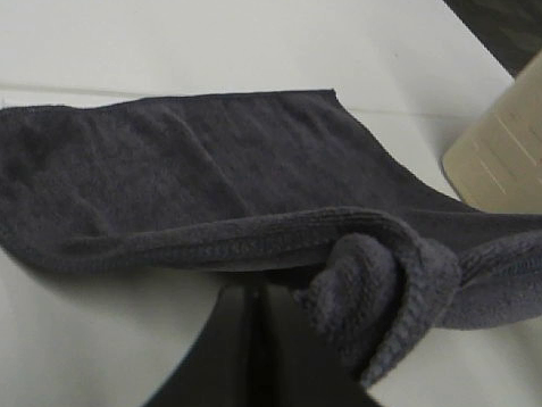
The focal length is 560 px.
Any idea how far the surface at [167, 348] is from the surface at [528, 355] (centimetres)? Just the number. 27.1
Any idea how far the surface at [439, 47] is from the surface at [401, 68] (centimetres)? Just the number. 14.3
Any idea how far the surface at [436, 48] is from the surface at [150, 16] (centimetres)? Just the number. 42.5
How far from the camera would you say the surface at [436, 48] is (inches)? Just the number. 28.5
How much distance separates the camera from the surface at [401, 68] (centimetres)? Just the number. 62.3
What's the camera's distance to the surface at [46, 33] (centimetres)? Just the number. 35.9
